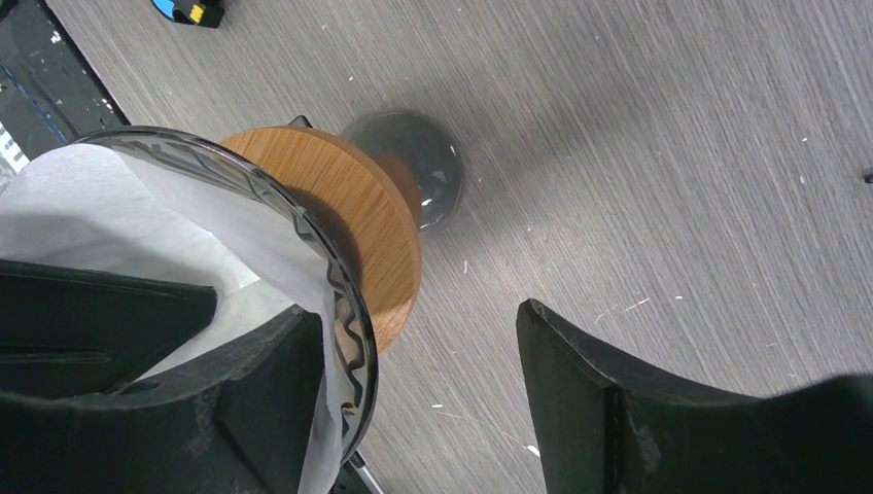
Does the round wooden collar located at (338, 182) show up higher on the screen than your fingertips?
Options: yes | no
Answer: yes
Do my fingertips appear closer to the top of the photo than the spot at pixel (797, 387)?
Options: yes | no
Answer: yes
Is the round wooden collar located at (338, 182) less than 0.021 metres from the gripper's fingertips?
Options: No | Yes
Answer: No
